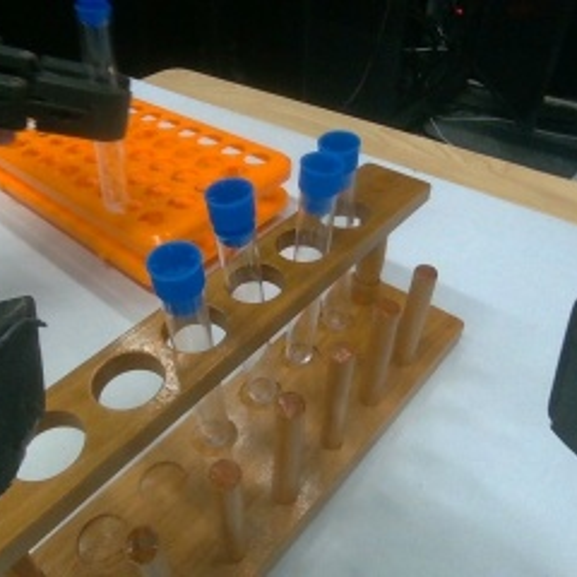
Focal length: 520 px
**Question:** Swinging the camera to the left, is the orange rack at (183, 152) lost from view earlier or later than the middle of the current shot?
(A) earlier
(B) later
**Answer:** B

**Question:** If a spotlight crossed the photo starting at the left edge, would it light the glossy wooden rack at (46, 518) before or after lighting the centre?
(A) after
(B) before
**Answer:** B

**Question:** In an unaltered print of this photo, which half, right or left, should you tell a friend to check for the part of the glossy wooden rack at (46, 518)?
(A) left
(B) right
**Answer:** A

